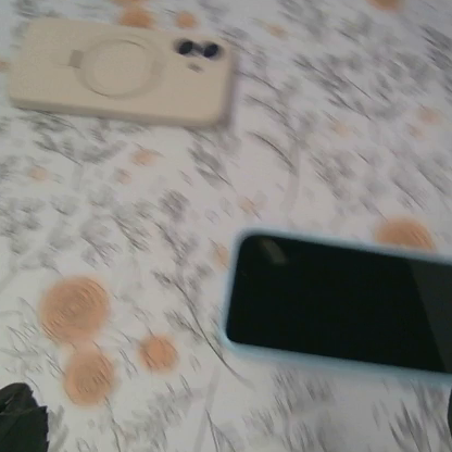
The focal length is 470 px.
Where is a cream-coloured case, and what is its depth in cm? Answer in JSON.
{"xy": [99, 70], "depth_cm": 31.9}
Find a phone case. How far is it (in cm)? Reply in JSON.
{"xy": [306, 360], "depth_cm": 25.4}
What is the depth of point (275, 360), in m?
0.263
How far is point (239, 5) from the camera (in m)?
0.367
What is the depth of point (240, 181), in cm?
30.6
